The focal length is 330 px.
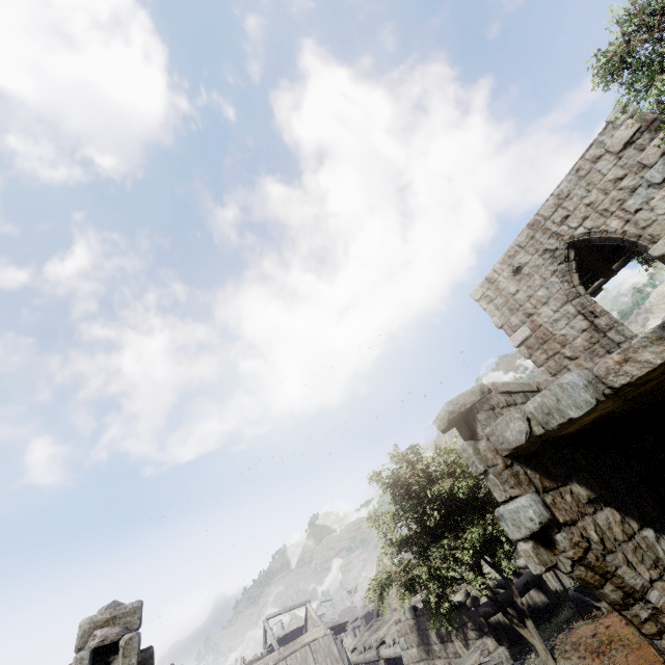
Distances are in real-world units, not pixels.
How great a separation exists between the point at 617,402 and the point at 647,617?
2393 mm

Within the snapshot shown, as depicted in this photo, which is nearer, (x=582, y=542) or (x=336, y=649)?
(x=582, y=542)

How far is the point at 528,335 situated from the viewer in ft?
32.5

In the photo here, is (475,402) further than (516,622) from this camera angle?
No

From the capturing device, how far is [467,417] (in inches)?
205

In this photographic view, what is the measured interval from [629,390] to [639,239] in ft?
18.7

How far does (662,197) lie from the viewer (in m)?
7.37

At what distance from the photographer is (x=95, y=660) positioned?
432cm

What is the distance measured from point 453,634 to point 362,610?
3867cm

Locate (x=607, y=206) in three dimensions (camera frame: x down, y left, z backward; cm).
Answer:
(-313, -681, -824)

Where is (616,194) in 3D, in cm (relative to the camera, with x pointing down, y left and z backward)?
(-334, -690, -808)

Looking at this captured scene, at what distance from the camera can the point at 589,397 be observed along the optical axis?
3.87 m

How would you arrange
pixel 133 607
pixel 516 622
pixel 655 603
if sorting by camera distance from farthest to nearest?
pixel 516 622 → pixel 133 607 → pixel 655 603

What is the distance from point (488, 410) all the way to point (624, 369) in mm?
1792

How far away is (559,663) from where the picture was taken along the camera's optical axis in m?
10.0

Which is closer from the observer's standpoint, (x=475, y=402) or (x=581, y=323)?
(x=475, y=402)

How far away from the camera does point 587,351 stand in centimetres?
864

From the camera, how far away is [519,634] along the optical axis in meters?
17.2

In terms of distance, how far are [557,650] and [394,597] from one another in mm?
13326

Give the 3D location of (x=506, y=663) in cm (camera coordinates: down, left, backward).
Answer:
(997, -524, -1002)

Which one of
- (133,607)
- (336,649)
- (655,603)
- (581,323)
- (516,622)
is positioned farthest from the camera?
(336,649)

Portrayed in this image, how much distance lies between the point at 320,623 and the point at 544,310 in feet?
127

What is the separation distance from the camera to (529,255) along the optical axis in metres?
9.91
